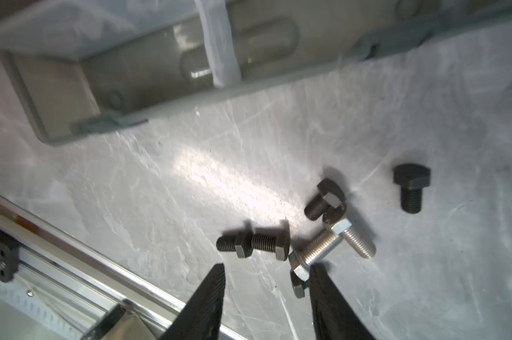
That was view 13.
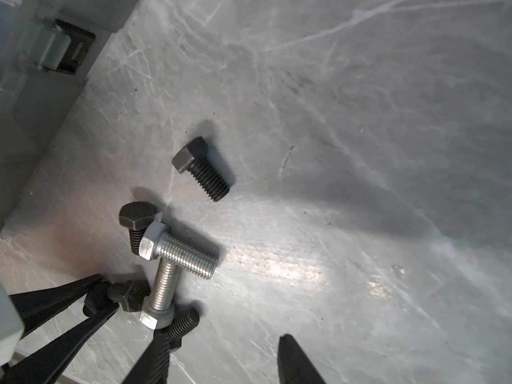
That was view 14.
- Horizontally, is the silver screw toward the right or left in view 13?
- Right.
